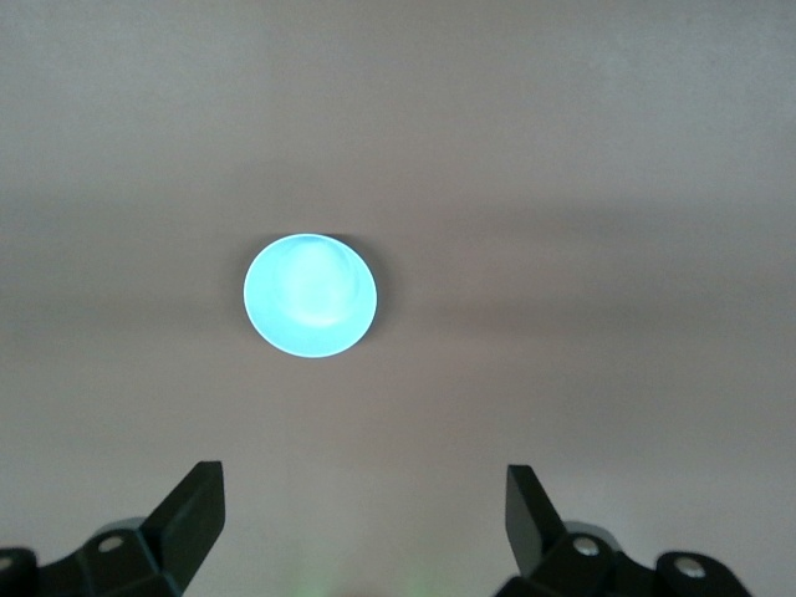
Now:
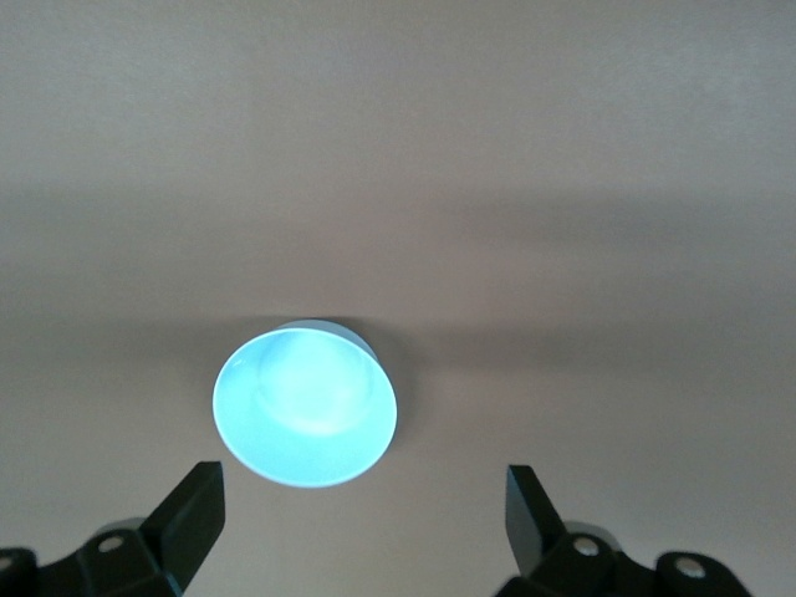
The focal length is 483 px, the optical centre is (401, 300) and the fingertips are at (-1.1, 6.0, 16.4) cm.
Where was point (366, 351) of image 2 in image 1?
[355, 256]
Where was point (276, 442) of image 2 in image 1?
[286, 329]
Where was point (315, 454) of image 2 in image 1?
[313, 339]
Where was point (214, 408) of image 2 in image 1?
[244, 297]
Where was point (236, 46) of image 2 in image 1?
[261, 33]
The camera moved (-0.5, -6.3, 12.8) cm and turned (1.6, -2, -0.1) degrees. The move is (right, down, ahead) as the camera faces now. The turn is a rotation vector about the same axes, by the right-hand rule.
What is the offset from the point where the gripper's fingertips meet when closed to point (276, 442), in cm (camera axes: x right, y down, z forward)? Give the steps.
In image 1: (286, 329)
Lens distortion: small
Without the rotation = (286, 329) rotated by (-1.6, 2, 0.1) degrees = (303, 342)
Shift in y = 342 - 442 = -100 px
Pixels from centre = 342 - 300 = 42 px
Depth = (focal length * move down - pixels from centre * move ahead) / shift = (483 * (-6.3) - 42 * 12.8) / (-100) = (-3042.9 - 537.6) / (-100) = -3580.5 / (-100) = 35.8 cm
Right of the camera = (x - centre x) * depth / focal length = (276 - 401) * 35.8 / 483 = -9.3 cm
Down from the camera = (y - centre y) * depth / focal length = (442 - 300) * 35.8 / 483 = 10.5 cm
From the fingertips = (right, down, depth) - fingertips = (-9.3, 10.5, 35.8) - (-1.1, 6.0, 16.4) = (-8.2, 4.5, 19.4) cm
Would the fingertips close on that exact spot? no
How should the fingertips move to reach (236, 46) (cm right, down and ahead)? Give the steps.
In image 1: (261, 33)
Lens distortion: small
Without the rotation = (261, 33) rotated by (-1.6, 2, 0.1) degrees = (281, 52)
Shift in x = 281 - 236 = 45 px
Pixels from centre = 281 - 401 = -120 px
Depth = (focal length * move right - pixels from centre * move ahead) / shift = (483 * (-0.5) - (-120) * 12.8) / 45 = (-241.5 - (-1536)) / 45 = 1294.5 / 45 = 28.8 cm
Right of the camera ≈ -9.9 cm
Down from the camera ≈ -15.3 cm
From the fingertips = (right, down, depth) - fingertips = (-9.9, -15.3, 28.8) - (-1.1, 6.0, 16.4) = (-8.8, -21.3, 12.4) cm
Would the fingertips close on that exact spot? no
